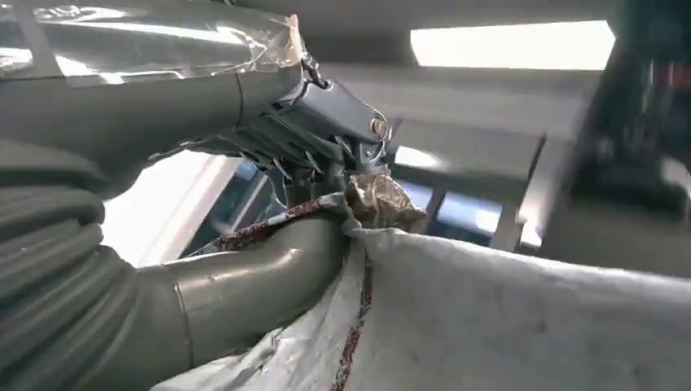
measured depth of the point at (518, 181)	5.9 ft
